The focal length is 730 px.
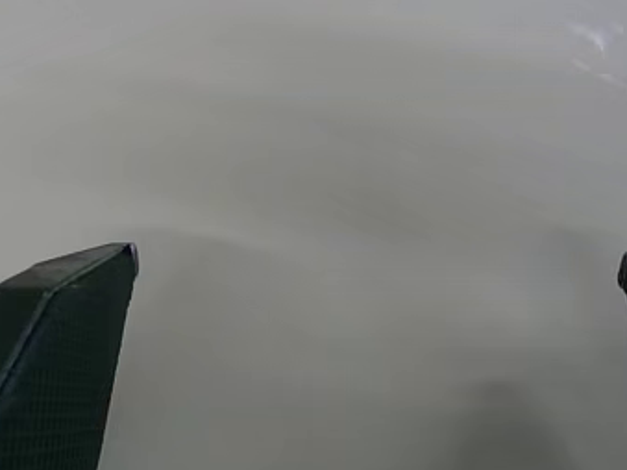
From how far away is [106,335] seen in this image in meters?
0.09

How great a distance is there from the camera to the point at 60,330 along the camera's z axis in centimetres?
7.4

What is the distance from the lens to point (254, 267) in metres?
0.12

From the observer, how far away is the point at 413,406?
0.337 ft

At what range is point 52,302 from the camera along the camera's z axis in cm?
7.3

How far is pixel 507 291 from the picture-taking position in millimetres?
114

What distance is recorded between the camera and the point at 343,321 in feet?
0.37
